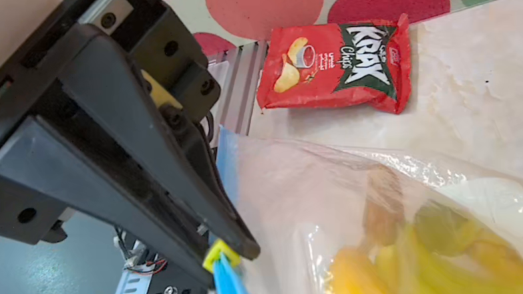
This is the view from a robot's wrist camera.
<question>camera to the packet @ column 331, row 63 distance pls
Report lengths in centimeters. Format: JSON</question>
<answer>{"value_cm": 56.3}</answer>
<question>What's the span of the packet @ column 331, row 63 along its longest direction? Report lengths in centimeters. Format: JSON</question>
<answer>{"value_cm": 18.6}</answer>
